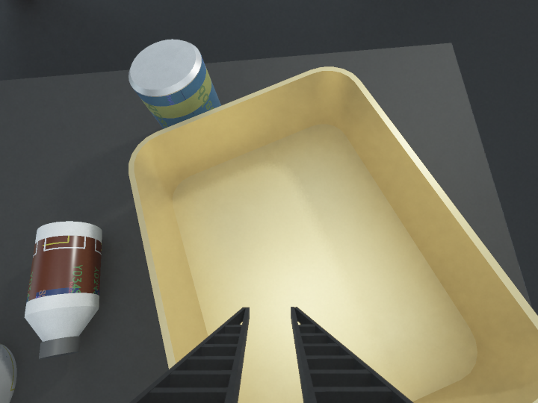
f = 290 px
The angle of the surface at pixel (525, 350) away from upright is 0 deg.
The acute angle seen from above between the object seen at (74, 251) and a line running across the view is 78 deg.
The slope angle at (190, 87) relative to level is 89 deg.
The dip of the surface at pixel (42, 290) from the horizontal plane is 4 deg.
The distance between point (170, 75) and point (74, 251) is 19.2 cm.
